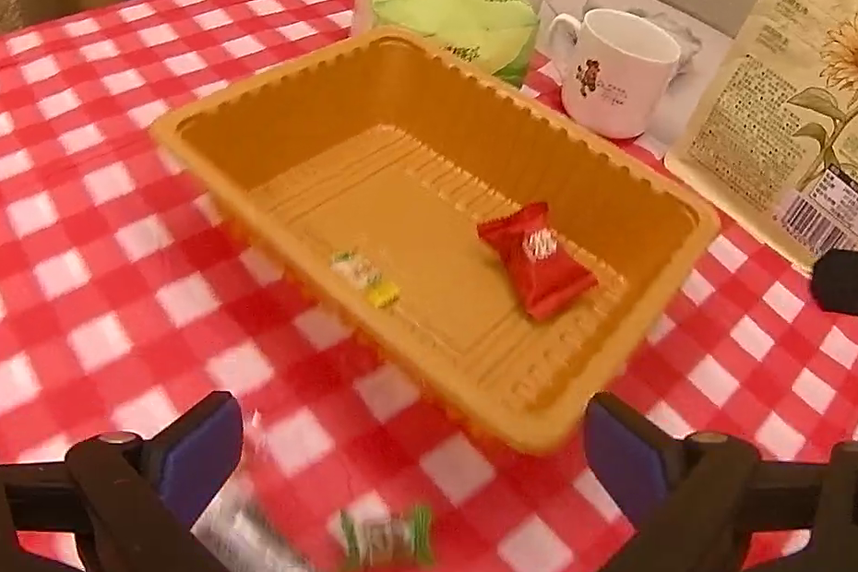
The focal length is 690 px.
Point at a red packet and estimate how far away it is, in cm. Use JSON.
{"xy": [548, 279], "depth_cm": 39.5}
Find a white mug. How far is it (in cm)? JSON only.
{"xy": [619, 66], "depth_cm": 50.0}
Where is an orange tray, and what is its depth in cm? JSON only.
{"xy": [374, 145], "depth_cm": 49.0}
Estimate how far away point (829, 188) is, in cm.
45.2
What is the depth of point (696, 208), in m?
0.390
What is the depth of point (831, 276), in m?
0.182
